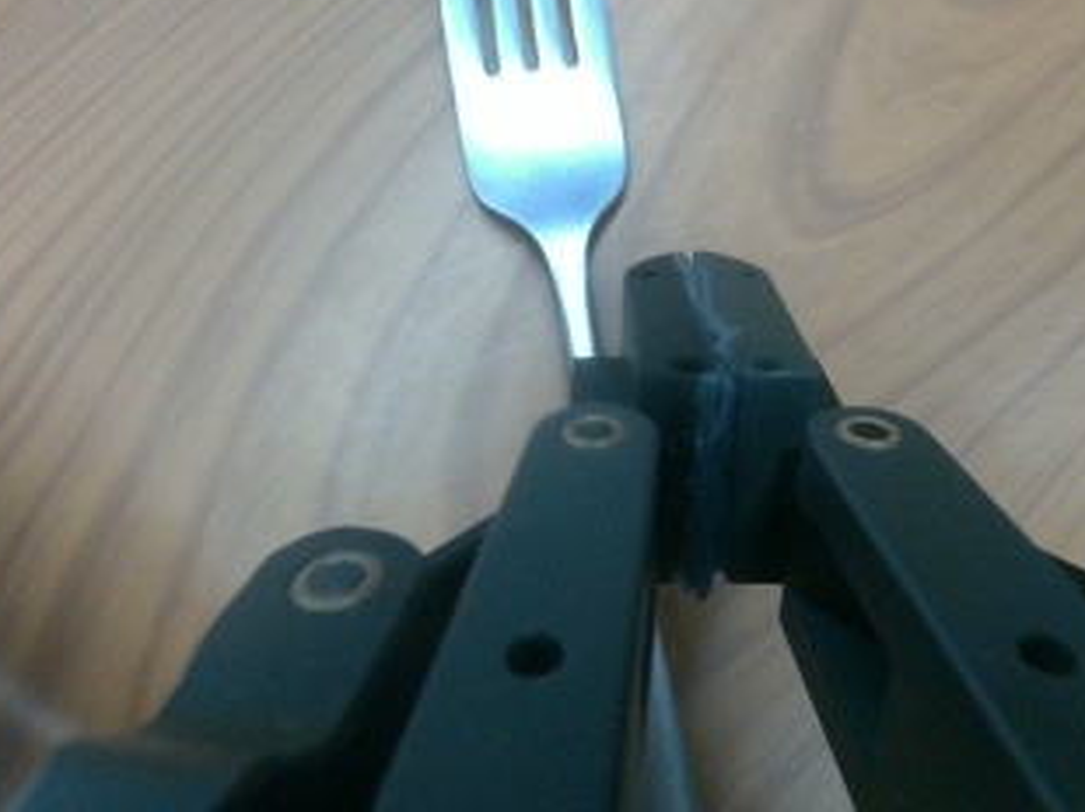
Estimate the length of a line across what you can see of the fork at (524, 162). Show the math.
Physical span ≈ 2.4 cm
Opposite edges: (468, 171), (627, 147)
Span in pixels = sqrt((627 - 468)^2 + (171 - 147)^2) = 161 px
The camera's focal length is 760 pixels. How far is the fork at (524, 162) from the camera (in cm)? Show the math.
Depth = focal length * physical span / span in pixels = 760 * 2.4 / 161 = 11.3 cm
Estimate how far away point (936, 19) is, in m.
0.122
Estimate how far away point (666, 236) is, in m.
0.114
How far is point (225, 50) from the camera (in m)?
0.109
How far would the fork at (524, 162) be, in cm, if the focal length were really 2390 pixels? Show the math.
Depth = focal length * physical span / span in pixels = 2390 * 2.4 / 161 = 35.6 cm
